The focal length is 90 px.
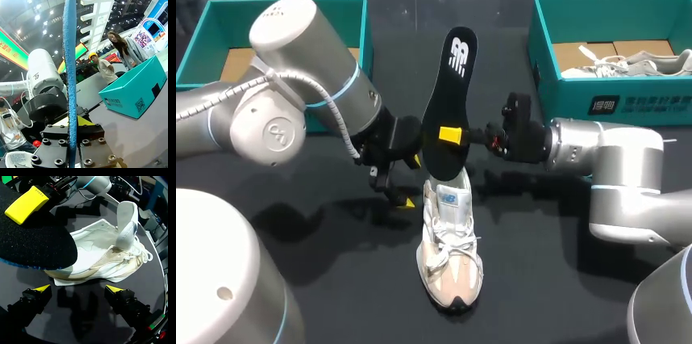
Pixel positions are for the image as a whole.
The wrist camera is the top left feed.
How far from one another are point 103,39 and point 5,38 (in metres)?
8.053

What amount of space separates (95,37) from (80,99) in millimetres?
6808

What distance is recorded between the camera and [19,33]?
3721 mm

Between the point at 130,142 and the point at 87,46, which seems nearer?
the point at 130,142

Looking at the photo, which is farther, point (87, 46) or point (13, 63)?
point (87, 46)

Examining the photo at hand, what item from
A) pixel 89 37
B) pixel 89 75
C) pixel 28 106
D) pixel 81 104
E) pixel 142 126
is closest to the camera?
pixel 28 106

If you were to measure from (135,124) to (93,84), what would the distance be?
2382 mm

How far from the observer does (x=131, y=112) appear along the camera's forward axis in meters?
0.294

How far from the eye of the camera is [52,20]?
172.77 inches

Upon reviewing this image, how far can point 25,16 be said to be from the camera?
3105mm

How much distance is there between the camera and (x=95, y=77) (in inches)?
104.85

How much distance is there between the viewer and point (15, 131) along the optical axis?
0.847m

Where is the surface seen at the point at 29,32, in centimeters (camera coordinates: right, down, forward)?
(-334.2, -336.1, 415.3)

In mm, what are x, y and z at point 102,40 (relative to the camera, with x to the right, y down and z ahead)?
(1883, -4155, 7618)

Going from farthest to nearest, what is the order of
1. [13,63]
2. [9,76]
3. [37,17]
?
[9,76]
[13,63]
[37,17]

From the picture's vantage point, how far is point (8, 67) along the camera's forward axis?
4.219 meters

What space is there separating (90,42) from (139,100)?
805.2cm

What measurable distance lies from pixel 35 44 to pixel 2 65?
2.758m

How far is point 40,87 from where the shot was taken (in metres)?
0.202

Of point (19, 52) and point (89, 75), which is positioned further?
point (19, 52)

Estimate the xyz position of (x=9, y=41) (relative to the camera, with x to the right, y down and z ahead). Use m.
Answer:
(-4.457, -2.692, 3.440)

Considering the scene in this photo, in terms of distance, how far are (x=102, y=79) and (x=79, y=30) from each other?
213.25 inches

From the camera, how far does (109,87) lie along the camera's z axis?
648mm
